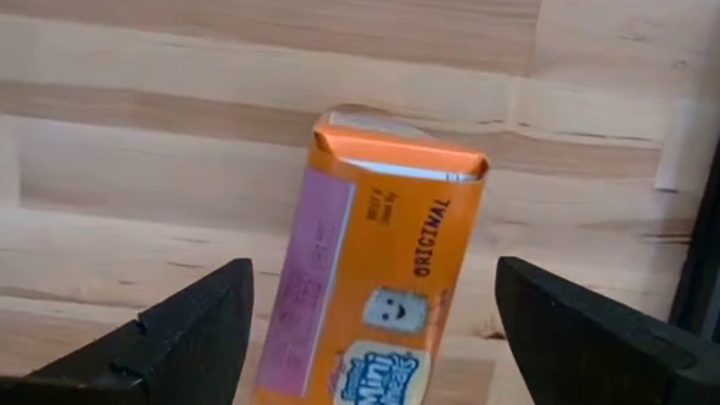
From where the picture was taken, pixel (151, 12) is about 20.1cm away.
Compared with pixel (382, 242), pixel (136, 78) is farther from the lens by 10.5cm.
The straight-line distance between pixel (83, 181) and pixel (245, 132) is 8.1cm.
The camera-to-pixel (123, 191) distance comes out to 21.8cm.
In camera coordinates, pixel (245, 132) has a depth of 21.6cm.
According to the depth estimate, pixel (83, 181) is 21.5cm from the camera.
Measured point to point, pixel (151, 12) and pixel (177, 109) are 4.3cm apart.
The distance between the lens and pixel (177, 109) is 21.1cm.
